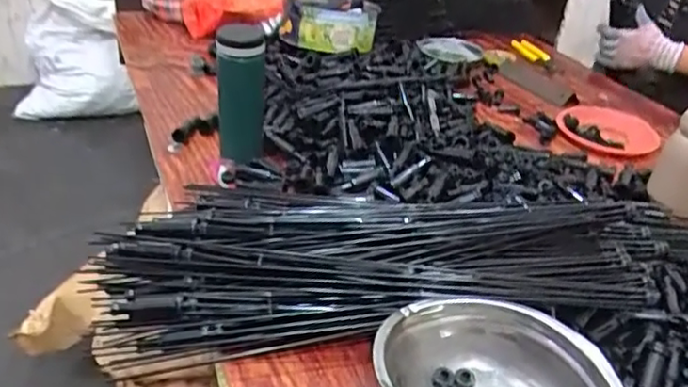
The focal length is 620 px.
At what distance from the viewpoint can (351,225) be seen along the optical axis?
653 mm

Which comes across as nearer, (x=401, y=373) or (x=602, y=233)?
(x=401, y=373)

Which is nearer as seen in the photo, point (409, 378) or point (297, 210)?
point (409, 378)

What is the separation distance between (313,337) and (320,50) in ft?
2.445

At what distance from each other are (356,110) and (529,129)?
1.099 feet

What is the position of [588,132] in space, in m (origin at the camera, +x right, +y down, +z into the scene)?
(0.424, -0.106, 1.073)

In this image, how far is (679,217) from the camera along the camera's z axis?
84.6 cm

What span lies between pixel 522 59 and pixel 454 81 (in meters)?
0.288

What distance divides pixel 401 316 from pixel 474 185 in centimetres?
29.3

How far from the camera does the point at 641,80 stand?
1524mm

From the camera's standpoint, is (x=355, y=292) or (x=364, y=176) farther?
(x=364, y=176)

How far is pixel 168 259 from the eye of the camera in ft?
1.986

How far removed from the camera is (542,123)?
3.546ft

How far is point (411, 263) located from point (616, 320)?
211 millimetres

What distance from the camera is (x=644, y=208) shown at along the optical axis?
83.9cm

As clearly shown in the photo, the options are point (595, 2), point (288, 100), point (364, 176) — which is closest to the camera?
point (364, 176)

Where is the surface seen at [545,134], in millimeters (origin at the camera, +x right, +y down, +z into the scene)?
(344, -101, 1056)

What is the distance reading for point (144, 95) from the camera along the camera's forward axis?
1094 mm

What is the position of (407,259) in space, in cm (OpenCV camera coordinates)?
(6.3, 6.6, 62.1)

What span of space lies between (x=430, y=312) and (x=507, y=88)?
75.9 cm

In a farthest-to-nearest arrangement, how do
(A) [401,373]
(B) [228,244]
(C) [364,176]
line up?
(C) [364,176] > (B) [228,244] > (A) [401,373]

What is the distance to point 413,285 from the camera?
0.597 meters

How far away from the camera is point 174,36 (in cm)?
136.0
